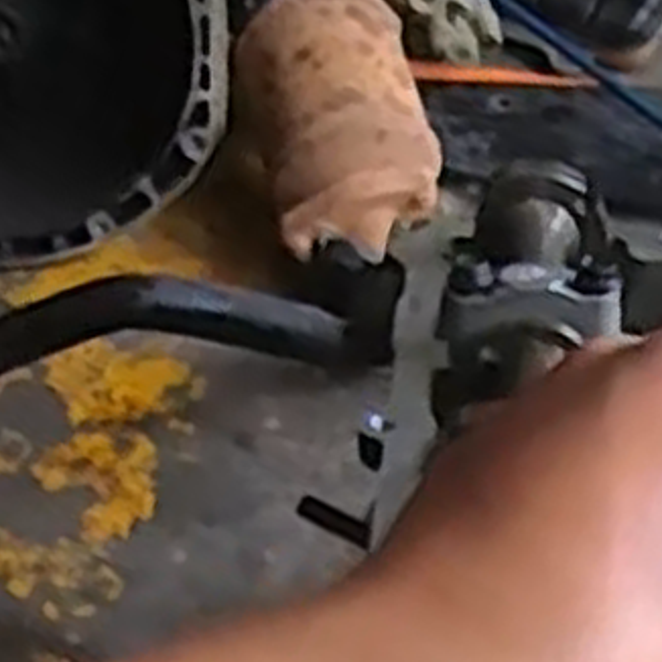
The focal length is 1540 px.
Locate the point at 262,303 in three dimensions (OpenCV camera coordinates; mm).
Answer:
(-27, -11, 609)

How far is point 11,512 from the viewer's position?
3.359 ft

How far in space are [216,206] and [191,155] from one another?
0.049 meters

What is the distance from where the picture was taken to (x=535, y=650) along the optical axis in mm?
240

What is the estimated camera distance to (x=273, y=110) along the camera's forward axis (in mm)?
1201

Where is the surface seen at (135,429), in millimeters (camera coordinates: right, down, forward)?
(-142, 71, 1113)

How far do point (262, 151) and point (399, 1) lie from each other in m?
0.183

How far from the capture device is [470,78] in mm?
1462

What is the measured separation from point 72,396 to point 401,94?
347 mm

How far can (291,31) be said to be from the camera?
1229 millimetres

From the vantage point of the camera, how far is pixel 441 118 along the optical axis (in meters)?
1.438

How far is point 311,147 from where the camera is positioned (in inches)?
46.31

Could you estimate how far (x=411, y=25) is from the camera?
4.203 feet

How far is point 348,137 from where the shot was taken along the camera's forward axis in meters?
1.176

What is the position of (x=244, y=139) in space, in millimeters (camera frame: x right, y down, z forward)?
(-68, -151, 1219)

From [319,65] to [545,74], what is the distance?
1.094ft
